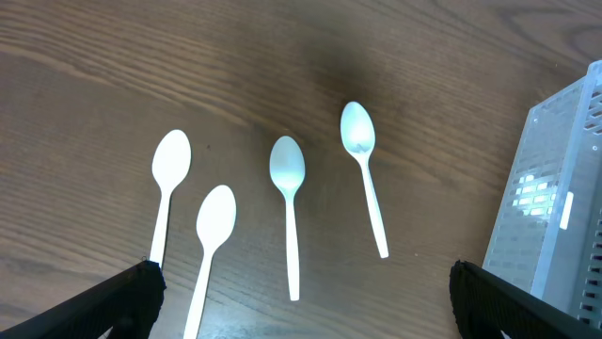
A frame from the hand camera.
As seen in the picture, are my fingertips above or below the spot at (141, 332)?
Above.
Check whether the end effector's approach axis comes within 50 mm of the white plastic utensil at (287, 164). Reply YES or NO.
NO.
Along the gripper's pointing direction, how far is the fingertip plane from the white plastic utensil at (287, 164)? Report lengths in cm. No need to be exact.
22
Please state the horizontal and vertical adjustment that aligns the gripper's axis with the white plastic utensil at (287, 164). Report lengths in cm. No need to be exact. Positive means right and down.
(-2, 6)
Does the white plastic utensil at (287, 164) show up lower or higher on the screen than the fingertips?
Higher.
